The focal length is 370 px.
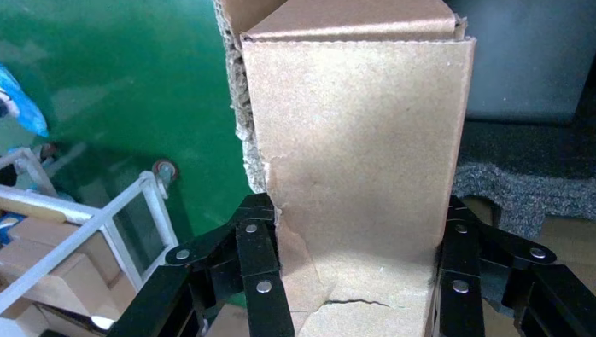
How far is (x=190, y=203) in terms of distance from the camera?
5.650 feet

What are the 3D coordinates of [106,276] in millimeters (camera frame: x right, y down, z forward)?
(-641, 365, 1271)

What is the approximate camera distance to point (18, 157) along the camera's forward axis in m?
1.686

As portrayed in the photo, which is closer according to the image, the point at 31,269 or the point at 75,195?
the point at 31,269

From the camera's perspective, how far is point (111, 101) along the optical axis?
4.854 ft

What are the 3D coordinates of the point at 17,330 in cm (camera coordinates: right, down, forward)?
(-138.2, 80.3, 188.6)

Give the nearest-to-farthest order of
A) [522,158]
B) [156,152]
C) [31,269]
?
[522,158] → [31,269] → [156,152]

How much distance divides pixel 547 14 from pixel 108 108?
1.538 meters

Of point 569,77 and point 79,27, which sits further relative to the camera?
point 79,27

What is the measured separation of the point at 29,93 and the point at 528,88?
1.903 meters

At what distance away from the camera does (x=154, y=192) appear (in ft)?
4.786

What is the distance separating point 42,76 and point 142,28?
64.1 cm

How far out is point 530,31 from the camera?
1.144 feet

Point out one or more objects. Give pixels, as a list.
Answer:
- small box (356, 136)

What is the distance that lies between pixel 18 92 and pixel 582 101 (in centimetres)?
195.6

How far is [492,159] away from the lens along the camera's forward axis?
35.1 centimetres

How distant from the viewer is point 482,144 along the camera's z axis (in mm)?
374

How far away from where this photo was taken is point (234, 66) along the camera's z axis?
0.609ft
